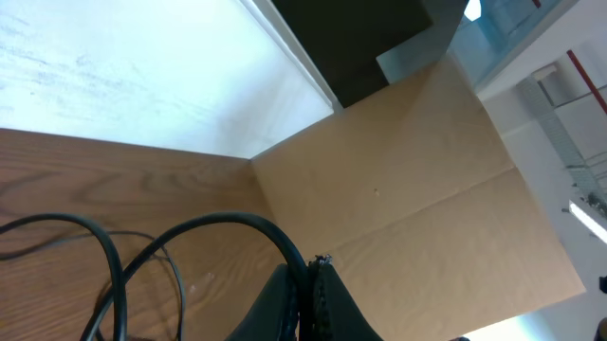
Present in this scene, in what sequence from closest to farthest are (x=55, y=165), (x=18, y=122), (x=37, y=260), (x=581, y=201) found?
(x=37, y=260) < (x=18, y=122) < (x=55, y=165) < (x=581, y=201)

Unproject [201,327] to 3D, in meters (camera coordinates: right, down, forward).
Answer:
(-0.190, 0.286, 0.559)

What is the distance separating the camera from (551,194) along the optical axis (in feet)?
10.49

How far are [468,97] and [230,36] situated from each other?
80.0 centimetres

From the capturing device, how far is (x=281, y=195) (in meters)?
1.10

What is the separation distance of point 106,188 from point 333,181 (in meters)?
0.69

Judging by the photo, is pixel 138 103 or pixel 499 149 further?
pixel 499 149

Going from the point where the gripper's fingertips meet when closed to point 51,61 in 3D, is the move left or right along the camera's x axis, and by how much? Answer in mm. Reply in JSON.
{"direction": "left", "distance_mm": 278}

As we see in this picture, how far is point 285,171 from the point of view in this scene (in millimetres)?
1095

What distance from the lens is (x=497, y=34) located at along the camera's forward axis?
97.30 inches

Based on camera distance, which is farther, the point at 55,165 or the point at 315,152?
the point at 315,152

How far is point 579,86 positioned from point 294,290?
11.797ft

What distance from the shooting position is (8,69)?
0.32 meters

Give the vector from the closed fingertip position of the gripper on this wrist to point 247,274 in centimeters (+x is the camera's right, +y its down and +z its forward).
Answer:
(-14.8, 22.8, 68.4)

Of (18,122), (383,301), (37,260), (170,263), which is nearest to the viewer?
(37,260)

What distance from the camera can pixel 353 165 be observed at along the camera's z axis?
1.03 metres

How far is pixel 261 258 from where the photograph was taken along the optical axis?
888 millimetres

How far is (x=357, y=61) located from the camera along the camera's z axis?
3.168 feet

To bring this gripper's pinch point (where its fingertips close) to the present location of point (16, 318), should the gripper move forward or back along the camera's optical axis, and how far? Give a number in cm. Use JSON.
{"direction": "forward", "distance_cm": 23.4}

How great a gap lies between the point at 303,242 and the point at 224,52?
2.532ft

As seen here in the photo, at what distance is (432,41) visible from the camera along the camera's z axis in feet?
3.25

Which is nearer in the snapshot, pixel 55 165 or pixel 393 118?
pixel 55 165

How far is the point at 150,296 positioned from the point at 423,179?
81.2 cm

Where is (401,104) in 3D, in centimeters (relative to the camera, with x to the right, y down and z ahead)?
(30.9, -21.4, 99.2)

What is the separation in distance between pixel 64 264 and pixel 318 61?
2.266 ft

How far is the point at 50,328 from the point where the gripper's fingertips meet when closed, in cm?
41.7

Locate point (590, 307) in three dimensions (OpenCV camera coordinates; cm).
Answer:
(290.8, 139.7, 312.2)
